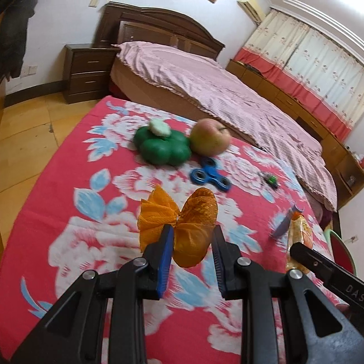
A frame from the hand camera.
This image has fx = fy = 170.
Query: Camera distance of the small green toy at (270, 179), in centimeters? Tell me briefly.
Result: 33.9 cm, roughly.
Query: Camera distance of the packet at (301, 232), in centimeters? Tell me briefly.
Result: 16.1 cm, roughly.
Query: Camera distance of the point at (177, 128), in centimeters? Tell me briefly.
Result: 34.8 cm, roughly.
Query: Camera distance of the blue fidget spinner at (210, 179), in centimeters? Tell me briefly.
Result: 26.7 cm, roughly.
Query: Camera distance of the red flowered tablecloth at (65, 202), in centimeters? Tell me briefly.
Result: 16.0 cm, roughly.
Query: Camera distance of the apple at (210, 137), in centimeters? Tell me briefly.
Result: 26.9 cm, roughly.
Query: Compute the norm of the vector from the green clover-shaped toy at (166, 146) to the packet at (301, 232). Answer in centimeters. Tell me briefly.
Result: approx 21.6 cm
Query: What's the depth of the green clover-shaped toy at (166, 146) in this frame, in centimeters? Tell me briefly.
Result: Roughly 24.6 cm from the viewpoint.
